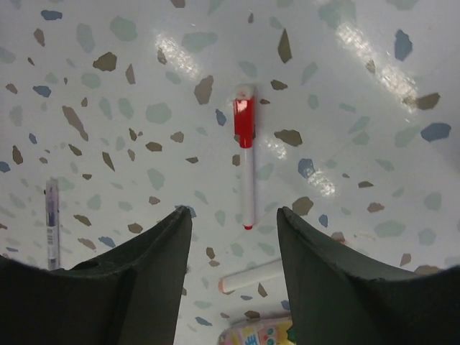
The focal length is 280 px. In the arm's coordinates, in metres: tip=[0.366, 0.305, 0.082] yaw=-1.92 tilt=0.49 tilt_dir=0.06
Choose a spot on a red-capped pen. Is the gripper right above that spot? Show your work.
Red-capped pen: at (245, 154)
Where the gripper would land: (252, 164)
Offset right in the picture ≈ -0.005 m
Offset up in the picture ≈ 0.007 m
Picture right, in the arm's axes = (cos(yaw), sin(yaw)) = (cos(-1.92), sin(-1.92)) = (-0.342, -0.940)
Picture up, in the arm's axes = (-sin(yaw), cos(yaw)) = (0.940, -0.342)
Move = offset right × picture right + offset up × picture up = -0.005 × (-0.342, -0.940) + 0.007 × (0.940, -0.342) = (0.008, 0.002) m
Target = tip + move = (0.366, 0.305) + (0.008, 0.002) = (0.374, 0.307) m
Length of the move = √(0.008² + 0.002²) = 0.008 m
Lined up (within 0.02 m)? 0.008 < 0.02, so yes
